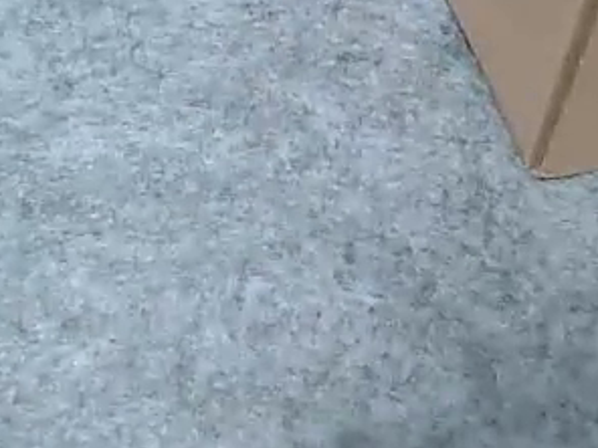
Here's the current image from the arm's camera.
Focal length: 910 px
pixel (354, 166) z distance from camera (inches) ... 8.8
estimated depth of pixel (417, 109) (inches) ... 9.2
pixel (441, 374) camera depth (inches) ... 7.5
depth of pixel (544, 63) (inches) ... 8.0
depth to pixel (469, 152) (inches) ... 8.9
